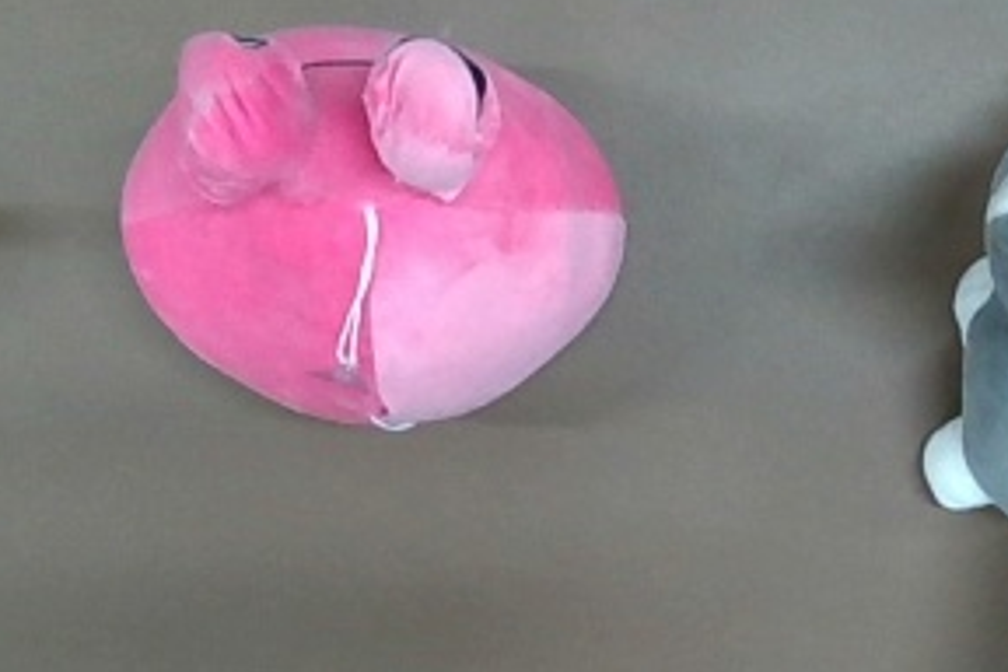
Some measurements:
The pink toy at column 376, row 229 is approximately 0.173 metres in width.
